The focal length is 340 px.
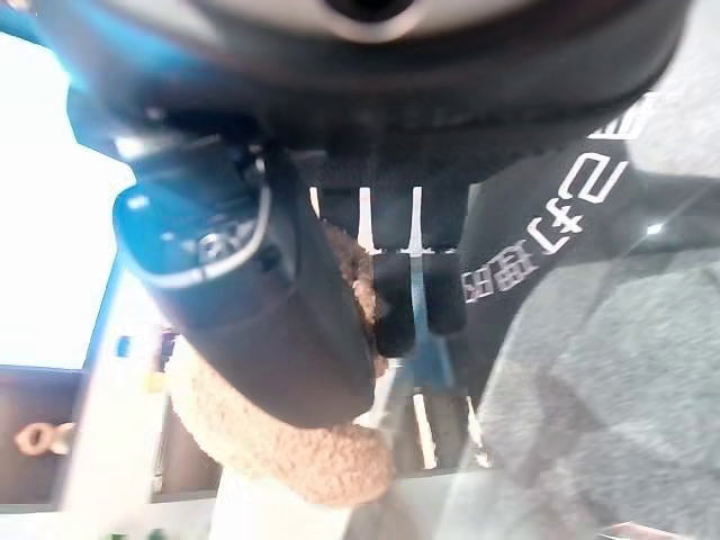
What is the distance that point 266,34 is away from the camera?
4.3 cm

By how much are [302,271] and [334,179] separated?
2.6cm

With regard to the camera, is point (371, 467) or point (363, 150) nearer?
point (363, 150)

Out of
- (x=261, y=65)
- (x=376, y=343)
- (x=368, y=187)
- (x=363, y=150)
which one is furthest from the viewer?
(x=376, y=343)

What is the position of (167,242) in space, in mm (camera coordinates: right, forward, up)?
(-35, 62, 7)

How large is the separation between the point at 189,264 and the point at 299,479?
0.087 m

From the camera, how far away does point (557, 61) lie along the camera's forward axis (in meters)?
0.046

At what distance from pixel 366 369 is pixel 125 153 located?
81mm

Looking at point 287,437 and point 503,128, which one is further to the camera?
point 287,437

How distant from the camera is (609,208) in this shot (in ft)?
0.593

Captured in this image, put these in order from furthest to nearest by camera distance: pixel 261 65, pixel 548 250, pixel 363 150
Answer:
1. pixel 548 250
2. pixel 363 150
3. pixel 261 65

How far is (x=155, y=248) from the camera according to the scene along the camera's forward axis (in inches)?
2.43

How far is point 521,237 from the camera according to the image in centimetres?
22.1

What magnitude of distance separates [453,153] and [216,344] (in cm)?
6.3

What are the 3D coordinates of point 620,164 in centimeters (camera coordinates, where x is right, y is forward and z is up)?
(13.5, 17.7, 6.1)

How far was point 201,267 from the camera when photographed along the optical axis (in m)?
0.062

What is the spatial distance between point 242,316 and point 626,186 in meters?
0.200

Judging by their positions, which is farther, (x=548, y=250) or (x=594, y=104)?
(x=548, y=250)

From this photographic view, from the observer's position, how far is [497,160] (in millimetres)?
69

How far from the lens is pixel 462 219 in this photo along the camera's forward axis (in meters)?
0.118

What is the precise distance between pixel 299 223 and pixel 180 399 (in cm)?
7.7

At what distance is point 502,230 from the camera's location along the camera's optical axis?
0.233 m

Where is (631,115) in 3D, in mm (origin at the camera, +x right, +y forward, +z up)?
(137, 171, 85)
